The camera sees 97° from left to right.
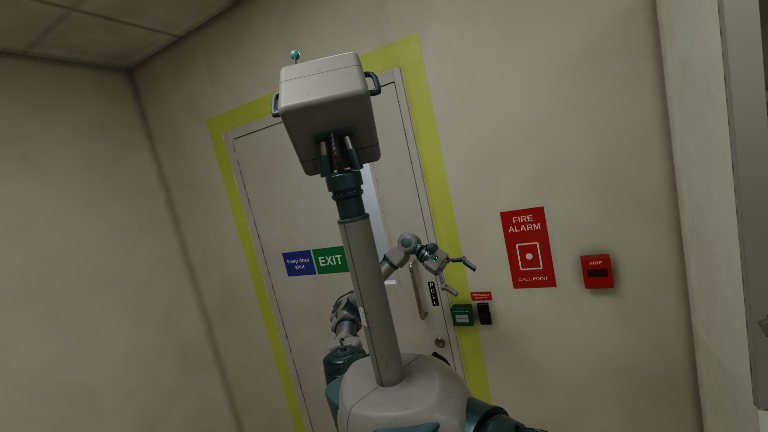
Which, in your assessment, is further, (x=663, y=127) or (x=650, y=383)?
(x=650, y=383)

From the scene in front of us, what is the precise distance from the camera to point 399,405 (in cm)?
51.5

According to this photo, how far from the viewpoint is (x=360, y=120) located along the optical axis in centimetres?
52.1

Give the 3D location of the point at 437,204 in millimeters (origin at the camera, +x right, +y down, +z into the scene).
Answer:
(214, -46, 1368)

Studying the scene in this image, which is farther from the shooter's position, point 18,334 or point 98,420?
point 98,420

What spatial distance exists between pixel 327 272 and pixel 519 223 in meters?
0.920

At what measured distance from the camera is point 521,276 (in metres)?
1.285

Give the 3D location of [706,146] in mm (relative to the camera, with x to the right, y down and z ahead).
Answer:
(742, -160, 787)

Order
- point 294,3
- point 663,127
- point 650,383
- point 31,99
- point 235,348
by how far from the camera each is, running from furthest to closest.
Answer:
point 235,348, point 31,99, point 294,3, point 650,383, point 663,127

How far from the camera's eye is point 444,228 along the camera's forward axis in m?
1.377

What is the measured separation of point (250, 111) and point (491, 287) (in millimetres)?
1376

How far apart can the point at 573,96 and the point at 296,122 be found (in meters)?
0.975

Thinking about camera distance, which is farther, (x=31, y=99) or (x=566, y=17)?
(x=31, y=99)

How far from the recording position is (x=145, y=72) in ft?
6.358

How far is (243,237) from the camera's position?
188.7 centimetres

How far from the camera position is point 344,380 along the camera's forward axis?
0.614 meters

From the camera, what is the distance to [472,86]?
47.94 inches

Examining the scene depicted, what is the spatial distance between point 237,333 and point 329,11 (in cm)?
183.1

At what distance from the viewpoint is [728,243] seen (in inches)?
29.70

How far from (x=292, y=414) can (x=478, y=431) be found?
1.897 metres

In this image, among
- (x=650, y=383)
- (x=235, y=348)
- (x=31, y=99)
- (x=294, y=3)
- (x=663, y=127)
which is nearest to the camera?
(x=663, y=127)

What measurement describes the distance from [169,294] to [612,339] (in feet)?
7.316

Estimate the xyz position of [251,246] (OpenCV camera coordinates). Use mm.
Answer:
(-726, 167, 1875)
